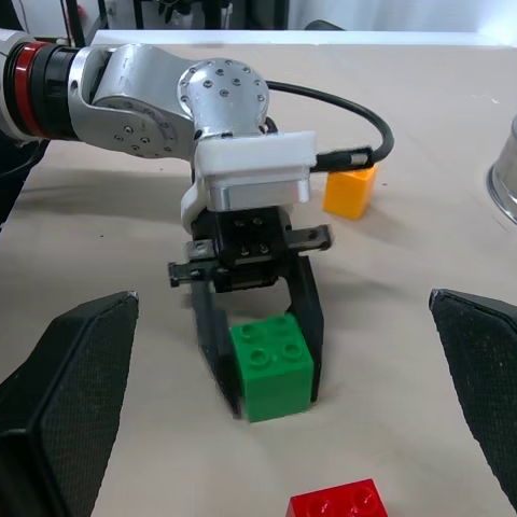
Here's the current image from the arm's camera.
If you walked around to the far side and faced the camera, would the red cube at column 353, row 500 be on your right or left relative to the green cube at column 273, row 354?
A. right
B. left

B.

If the red cube at column 353, row 500 stays put and the green cube at column 273, row 354 is nudged so they touch, which way is the green cube at column 273, row 354 nudged, right or left, as the camera sees it?
A. left
B. right

B.

If you moved straight from the lens to each object at the same pace, which trip, to the green cube at column 273, row 354 or the orange-yellow cube at column 349, row 189, would be quicker?
A. the orange-yellow cube
B. the green cube

B.

